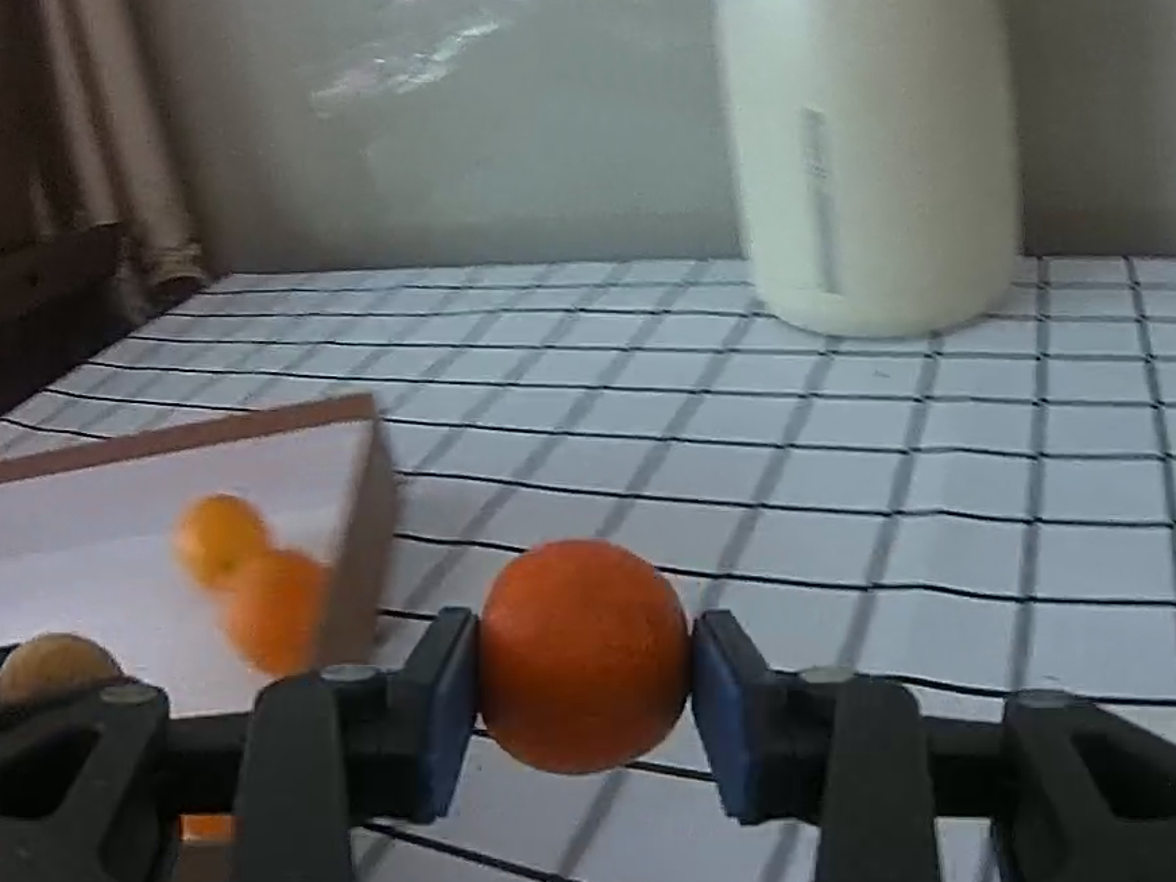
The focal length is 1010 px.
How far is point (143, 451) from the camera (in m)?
0.368
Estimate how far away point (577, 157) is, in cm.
60.2
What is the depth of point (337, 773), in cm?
7.7
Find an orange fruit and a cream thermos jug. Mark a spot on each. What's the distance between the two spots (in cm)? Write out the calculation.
Orange fruit: at (584, 673), depth ≈ 12.7 cm
Cream thermos jug: at (862, 47), depth ≈ 37.7 cm
Difference across the image ≈ 20.7 cm
Depth difference = 37.7 − 12.7 = 25.0 cm
Straight-line distance = √(difference across the image² + depth difference²) = √(20.7² + 25.0²) = 32.5 cm
